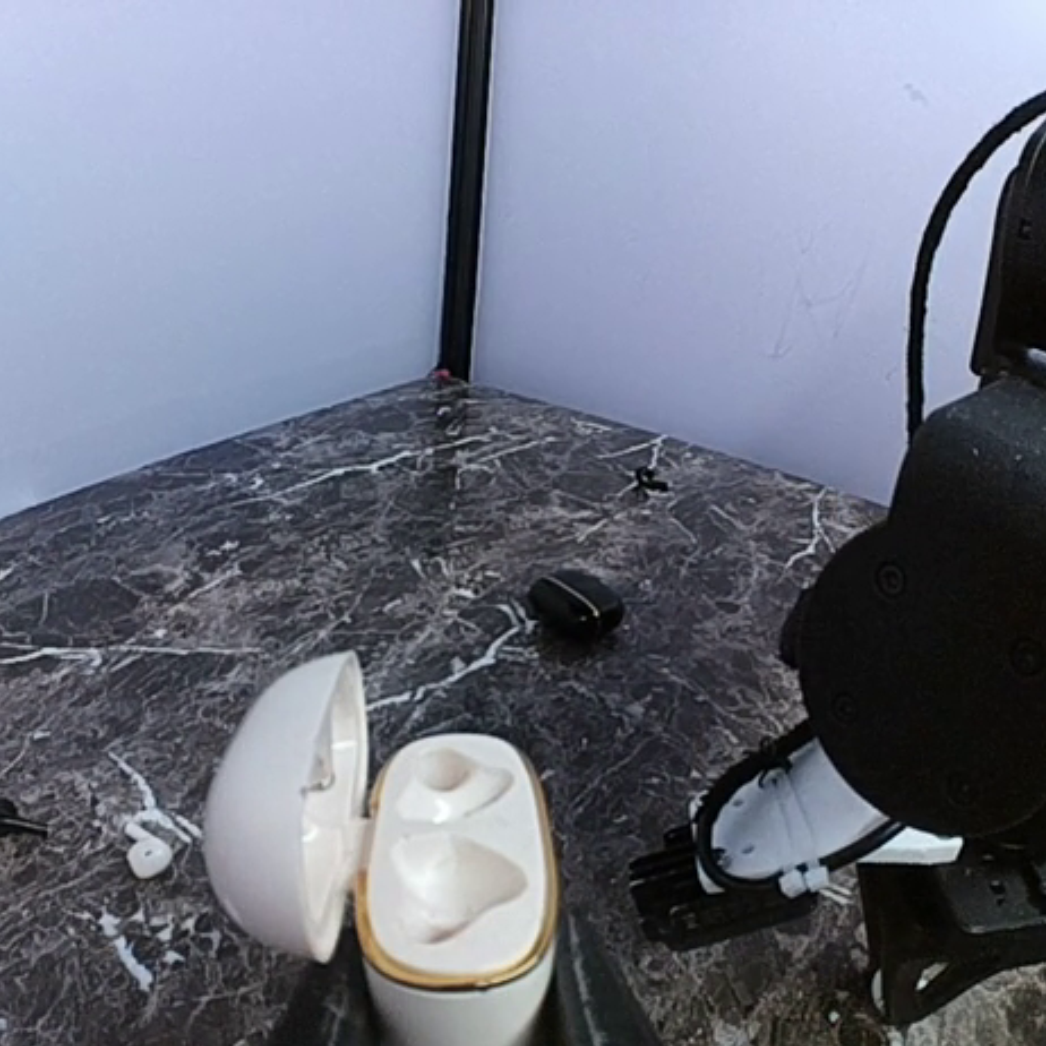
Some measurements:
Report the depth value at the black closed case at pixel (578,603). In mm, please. 432 mm
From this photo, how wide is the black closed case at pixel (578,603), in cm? 5.5 cm
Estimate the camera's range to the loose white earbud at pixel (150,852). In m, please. 0.276 m
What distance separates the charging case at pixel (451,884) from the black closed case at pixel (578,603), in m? 0.356 m
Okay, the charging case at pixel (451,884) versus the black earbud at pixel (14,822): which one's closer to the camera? the charging case
